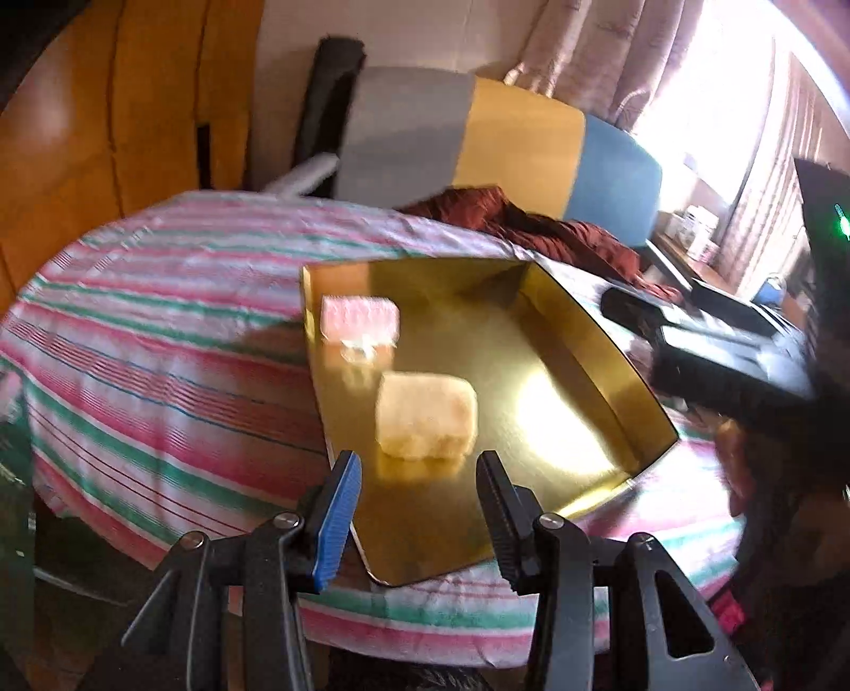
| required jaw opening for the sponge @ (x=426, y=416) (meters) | 0.07 |
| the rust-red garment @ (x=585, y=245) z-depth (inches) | 24 |
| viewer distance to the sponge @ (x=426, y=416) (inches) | 8 |
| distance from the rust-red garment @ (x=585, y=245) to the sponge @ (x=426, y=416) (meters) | 0.61 |
